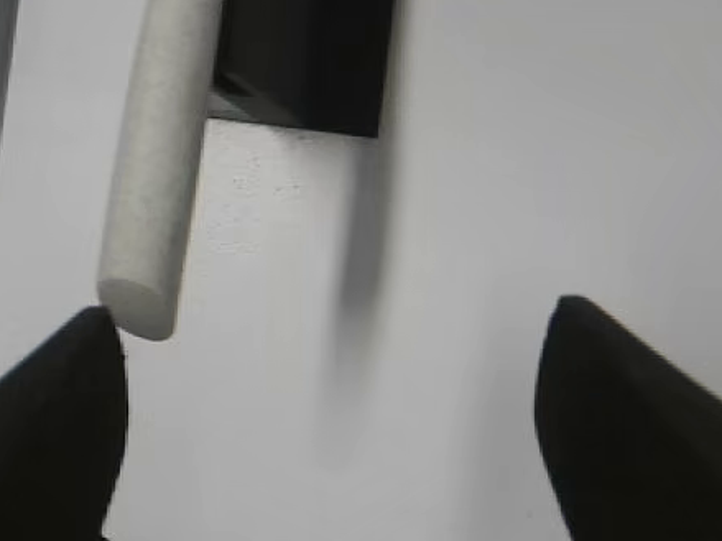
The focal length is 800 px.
the spot at pixel (610,383) distance to camera: 9.9 cm
the spot at pixel (538,242) or the spot at pixel (591,364) nearer camera: the spot at pixel (591,364)
range to the spot at pixel (310,301): 33.9 cm
the spot at pixel (538,242) to the spot at pixel (441,398) dist: 7.5 cm
depth reading for the spot at pixel (660,55): 32.2 cm
